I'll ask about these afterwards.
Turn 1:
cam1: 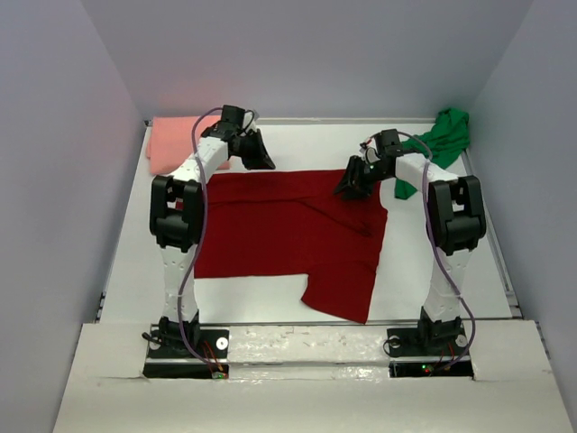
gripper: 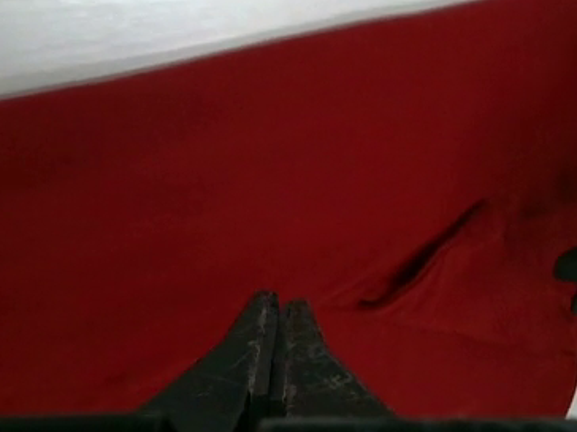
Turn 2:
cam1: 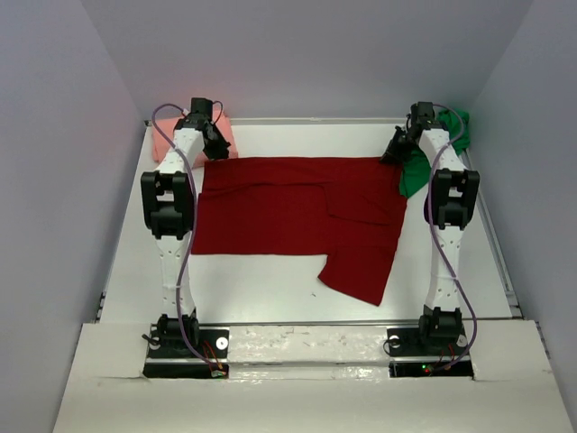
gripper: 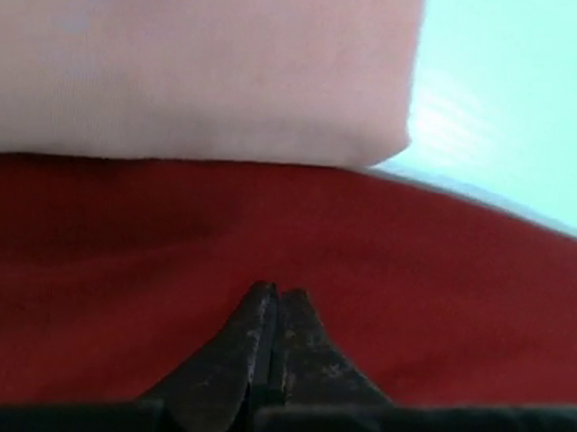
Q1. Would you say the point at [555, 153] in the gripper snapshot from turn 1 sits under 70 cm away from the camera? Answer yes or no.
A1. yes

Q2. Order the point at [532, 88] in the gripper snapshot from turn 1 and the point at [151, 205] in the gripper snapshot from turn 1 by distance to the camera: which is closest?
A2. The closer one is the point at [151, 205] in the gripper snapshot from turn 1.

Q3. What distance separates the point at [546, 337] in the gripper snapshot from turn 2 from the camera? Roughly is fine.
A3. Depth: 24 cm.

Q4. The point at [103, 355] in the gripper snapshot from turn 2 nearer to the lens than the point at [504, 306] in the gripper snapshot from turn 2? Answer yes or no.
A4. yes

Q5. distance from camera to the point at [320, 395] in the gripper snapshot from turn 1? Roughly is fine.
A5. Its depth is about 8 cm.

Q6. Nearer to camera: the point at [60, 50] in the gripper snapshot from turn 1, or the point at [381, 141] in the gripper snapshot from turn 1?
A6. The point at [60, 50] in the gripper snapshot from turn 1, I think.

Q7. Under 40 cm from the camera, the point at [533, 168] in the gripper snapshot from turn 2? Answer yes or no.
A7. yes

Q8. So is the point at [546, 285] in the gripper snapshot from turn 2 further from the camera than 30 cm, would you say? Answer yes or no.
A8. no

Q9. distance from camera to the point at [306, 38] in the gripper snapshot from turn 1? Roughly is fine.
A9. Roughly 23 cm from the viewpoint.

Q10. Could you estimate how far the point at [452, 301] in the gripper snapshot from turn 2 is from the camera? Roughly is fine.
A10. Its depth is about 21 cm.

